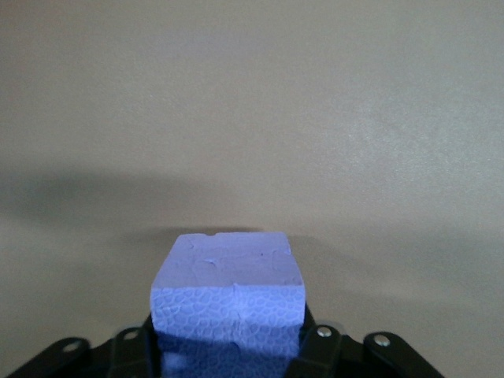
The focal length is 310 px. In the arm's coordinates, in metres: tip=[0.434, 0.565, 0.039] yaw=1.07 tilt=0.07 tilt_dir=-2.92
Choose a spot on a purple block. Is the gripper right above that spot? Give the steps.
Purple block: at (228, 294)
Where the gripper would land: (233, 301)
Offset right in the picture ≈ 0.004 m
Offset up in the picture ≈ 0.025 m
Picture right, in the arm's axes = (cos(yaw), sin(yaw)) = (cos(1.07), sin(1.07)) = (0.480, 0.877)
Picture up, in the arm's axes = (-sin(yaw), cos(yaw)) = (-0.877, 0.480)
Move = offset right · picture right + offset up · picture up = 0.004 · (0.480, 0.877) + 0.025 · (-0.877, 0.480) = (-0.020, 0.016) m
Goal = tip + move = (0.434, 0.565) + (-0.020, 0.016) = (0.414, 0.581) m
Length of the move = √((-0.020)² + 0.016²) = 0.026 m
Lined up (within 0.02 m)? 0.026 ≥ 0.02, so no
